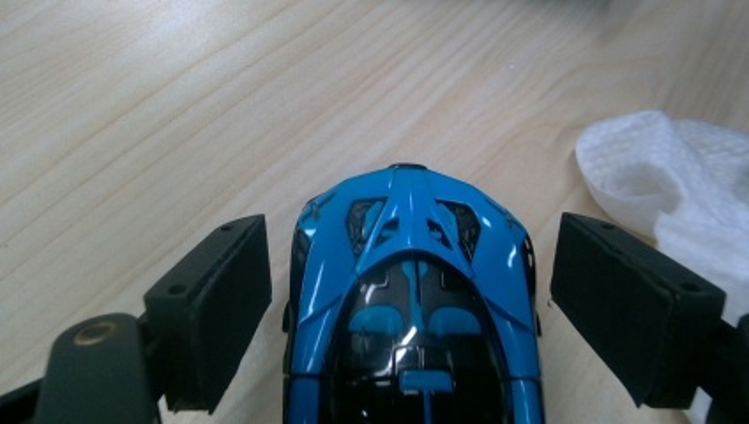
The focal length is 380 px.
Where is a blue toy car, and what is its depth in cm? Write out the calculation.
Pixel: (412, 322)
Edge pixels: (291, 294), (534, 292)
Apparent size = sqrt((534 - 291)^2 + (294 - 292)^2) = 243 px
Actual size: about 6.4 cm
Distance from the camera = focal length * actual size / apparent size = 380 * 6.4 / 243 = 10.0 cm
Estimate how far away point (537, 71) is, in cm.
15.9
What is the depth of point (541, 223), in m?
0.135
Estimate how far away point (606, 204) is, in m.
0.130
